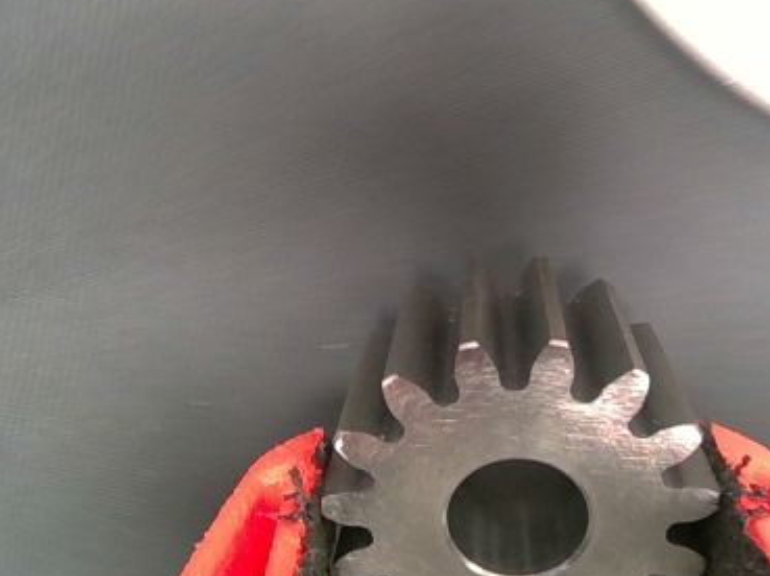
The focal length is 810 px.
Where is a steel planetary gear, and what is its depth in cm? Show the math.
Position in the image: (518, 439)
Edges: (328, 516), (697, 426)
Size in pixels = √((697 - 328)² + (516 - 426)²) = 380 px
True size ≈ 3.8 cm
Distance from the camera = focal length · true size / size in pixels = 810 · 3.8 / 380 = 8.1 cm
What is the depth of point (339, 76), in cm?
10.4
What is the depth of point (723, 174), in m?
0.106
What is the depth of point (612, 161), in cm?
10.6
